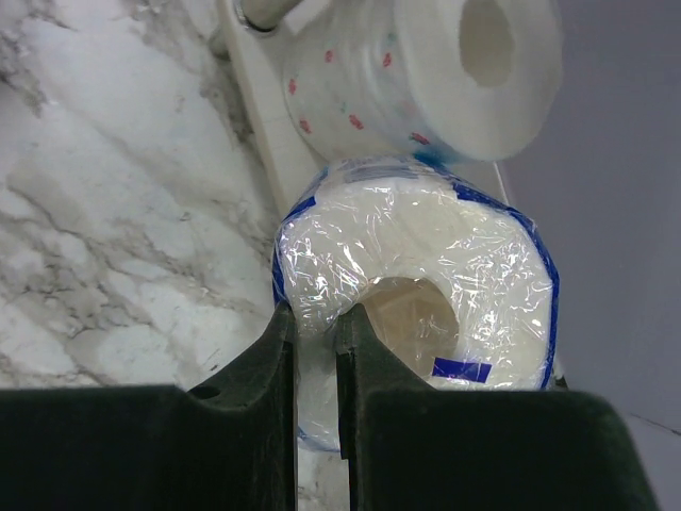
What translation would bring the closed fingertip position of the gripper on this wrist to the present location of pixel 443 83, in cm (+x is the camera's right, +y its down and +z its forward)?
(5.1, -9.5, 3.6)

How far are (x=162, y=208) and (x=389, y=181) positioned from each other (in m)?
0.213

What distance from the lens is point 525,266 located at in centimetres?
14.2

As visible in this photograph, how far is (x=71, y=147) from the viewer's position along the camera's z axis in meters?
0.262

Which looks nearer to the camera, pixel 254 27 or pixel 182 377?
pixel 254 27

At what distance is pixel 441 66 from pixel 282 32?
0.123 meters

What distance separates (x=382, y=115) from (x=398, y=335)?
4.68 inches

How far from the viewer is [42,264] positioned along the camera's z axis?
0.858 ft

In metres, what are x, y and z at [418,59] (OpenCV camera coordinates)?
(0.033, -0.086, 0.181)

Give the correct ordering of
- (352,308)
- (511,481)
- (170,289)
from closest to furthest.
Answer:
(511,481)
(352,308)
(170,289)

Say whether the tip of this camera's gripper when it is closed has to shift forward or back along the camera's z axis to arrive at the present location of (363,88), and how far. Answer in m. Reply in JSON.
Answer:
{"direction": "forward", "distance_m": 0.063}

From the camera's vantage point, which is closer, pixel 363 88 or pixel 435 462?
pixel 435 462

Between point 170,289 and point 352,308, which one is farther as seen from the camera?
point 170,289

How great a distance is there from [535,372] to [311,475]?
91 millimetres

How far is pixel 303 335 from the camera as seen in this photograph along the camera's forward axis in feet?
0.350

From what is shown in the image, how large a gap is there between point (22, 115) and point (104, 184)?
0.057 m

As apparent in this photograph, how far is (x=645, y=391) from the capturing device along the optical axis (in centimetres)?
51.0

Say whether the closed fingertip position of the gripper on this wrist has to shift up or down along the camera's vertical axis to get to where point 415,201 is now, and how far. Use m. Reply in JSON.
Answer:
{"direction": "up", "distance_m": 0.036}

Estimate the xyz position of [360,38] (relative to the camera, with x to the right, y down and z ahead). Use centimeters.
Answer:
(0.9, -10.6, 20.2)

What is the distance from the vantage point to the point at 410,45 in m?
0.180

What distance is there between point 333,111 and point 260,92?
52 millimetres

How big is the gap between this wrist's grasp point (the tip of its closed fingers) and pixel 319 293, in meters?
0.017

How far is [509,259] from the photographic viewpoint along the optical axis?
0.464 feet

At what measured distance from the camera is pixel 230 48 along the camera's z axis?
0.252m

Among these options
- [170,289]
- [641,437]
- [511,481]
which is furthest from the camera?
[641,437]

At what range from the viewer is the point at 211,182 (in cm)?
31.0

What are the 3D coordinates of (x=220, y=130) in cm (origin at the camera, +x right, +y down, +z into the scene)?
(-9.0, -9.4, 30.9)
